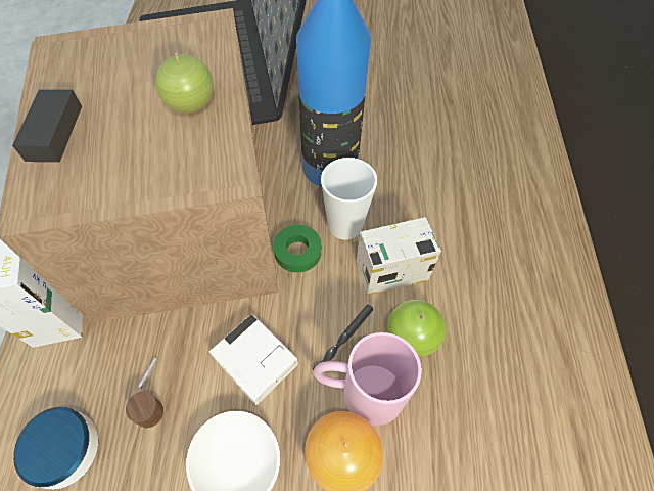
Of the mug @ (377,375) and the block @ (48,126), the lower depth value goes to the block.
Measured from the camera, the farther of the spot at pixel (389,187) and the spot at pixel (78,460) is the spot at pixel (389,187).
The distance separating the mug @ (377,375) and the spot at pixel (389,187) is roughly 29.3 cm.
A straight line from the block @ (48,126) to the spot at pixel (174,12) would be 59.0 cm long.
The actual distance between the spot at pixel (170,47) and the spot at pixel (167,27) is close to 4.2 cm.
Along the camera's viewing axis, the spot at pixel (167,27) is 60.0 cm out.
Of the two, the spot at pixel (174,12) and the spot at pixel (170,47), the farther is the spot at pixel (174,12).
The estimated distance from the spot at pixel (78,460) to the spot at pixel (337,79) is 52.2 cm.
